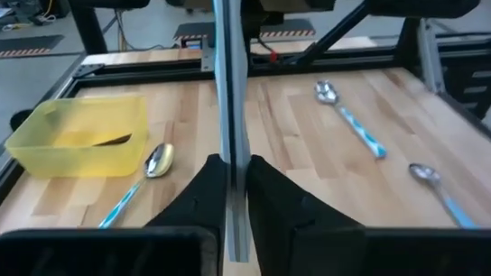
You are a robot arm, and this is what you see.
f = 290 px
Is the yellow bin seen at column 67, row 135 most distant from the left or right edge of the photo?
right

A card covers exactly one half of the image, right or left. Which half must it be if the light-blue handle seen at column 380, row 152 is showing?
left

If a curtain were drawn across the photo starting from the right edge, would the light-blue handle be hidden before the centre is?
yes

